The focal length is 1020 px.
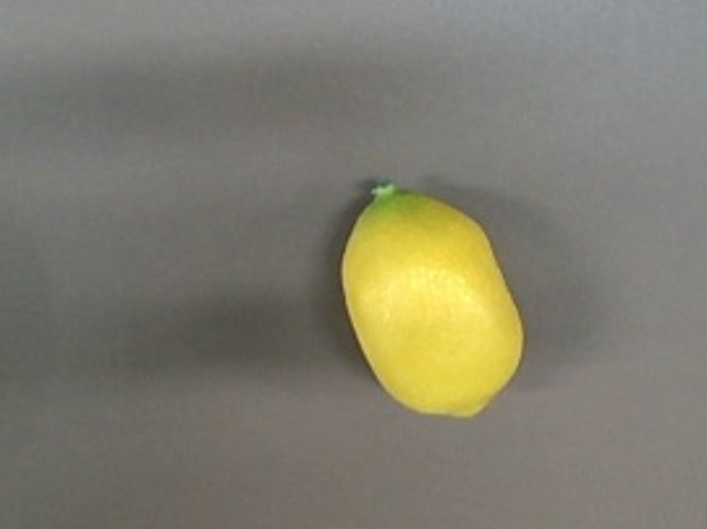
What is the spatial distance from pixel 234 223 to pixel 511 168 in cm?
11.5

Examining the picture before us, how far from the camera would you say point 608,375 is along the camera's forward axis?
1.380 feet

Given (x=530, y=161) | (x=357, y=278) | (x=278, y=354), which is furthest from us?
(x=278, y=354)

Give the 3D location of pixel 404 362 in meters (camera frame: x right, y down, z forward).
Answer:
(0.019, 0.035, 0.367)

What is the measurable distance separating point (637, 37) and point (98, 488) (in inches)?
11.71

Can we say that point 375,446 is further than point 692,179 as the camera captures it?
Yes

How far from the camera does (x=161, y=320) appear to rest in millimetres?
434

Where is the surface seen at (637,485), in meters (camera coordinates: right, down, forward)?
(0.123, 0.096, 0.432)

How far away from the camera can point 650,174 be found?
39.7cm

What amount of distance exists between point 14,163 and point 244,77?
101 mm

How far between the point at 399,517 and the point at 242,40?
213mm

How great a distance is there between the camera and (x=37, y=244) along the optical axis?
431 mm

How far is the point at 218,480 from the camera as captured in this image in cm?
45.1

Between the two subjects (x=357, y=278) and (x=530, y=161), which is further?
(x=530, y=161)

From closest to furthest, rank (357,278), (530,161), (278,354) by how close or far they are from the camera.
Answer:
1. (357,278)
2. (530,161)
3. (278,354)

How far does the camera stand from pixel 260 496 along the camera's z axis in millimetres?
451

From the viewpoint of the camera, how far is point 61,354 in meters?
0.442

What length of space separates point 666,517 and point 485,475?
0.082 meters

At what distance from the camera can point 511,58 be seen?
1.285ft

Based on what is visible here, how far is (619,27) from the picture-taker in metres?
0.384

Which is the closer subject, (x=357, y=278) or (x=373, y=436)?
(x=357, y=278)

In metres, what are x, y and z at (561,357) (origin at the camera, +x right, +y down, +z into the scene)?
(0.088, 0.039, 0.421)

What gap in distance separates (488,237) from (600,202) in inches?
1.87
